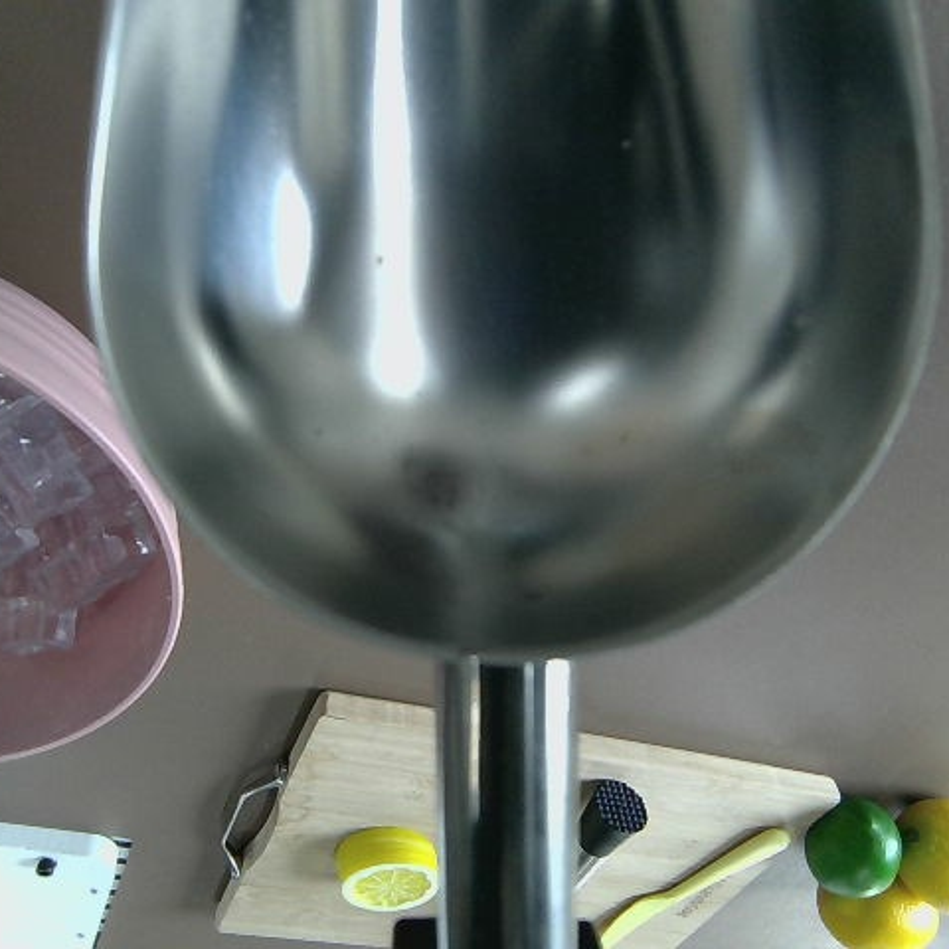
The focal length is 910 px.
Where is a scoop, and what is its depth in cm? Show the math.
Pixel: (513, 311)
Edge pixels: (159, 473), (866, 473)
Size in the image = 866 - 159 = 707 px
True size ~ 10.9 cm
Distance = focal length * true size / size in the image = 910 * 10.9 / 707 = 14.0 cm
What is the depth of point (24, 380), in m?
0.24
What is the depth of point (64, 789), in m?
0.52
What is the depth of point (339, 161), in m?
0.15
